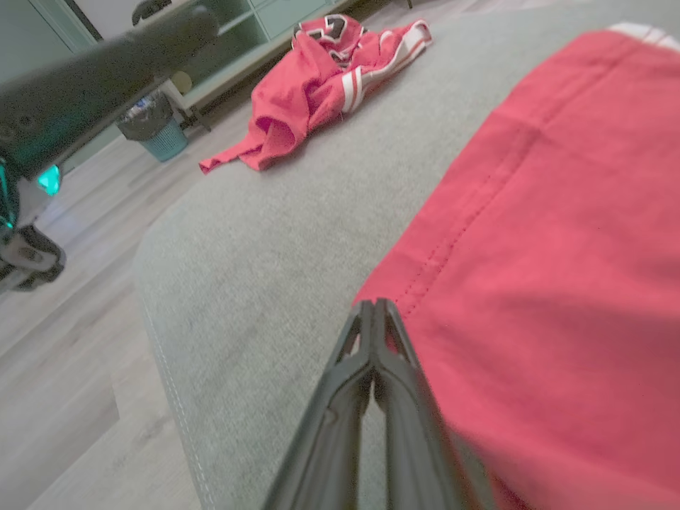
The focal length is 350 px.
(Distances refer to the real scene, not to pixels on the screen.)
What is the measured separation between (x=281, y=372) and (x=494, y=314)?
11.7 centimetres

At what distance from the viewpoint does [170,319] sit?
0.260 m

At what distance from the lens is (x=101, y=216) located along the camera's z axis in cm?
177.4

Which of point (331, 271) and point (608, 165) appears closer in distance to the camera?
point (608, 165)

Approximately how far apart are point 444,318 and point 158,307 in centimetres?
25.7

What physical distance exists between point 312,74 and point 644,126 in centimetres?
29.0

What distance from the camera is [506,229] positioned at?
9.2 cm

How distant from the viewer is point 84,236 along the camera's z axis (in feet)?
5.562

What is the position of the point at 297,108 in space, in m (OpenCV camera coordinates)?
(-0.036, -0.126, 0.314)

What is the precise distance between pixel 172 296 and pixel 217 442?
0.138 m

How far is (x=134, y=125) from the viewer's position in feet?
5.672

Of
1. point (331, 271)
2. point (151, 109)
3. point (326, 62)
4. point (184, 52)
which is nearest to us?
point (184, 52)

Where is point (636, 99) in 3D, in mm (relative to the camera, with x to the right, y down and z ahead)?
(83, -44, 92)

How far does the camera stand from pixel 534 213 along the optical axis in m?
0.089

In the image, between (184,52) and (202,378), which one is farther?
(202,378)

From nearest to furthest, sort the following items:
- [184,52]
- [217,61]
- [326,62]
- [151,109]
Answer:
[184,52]
[326,62]
[151,109]
[217,61]

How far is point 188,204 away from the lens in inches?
14.55

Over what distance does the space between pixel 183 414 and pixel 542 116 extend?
0.222 metres

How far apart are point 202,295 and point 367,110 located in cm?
19.9

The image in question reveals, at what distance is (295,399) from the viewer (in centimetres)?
15.5

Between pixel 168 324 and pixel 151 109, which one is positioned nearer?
pixel 168 324

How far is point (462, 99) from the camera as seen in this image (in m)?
0.240

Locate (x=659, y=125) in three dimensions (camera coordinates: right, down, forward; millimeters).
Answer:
(84, -35, 85)
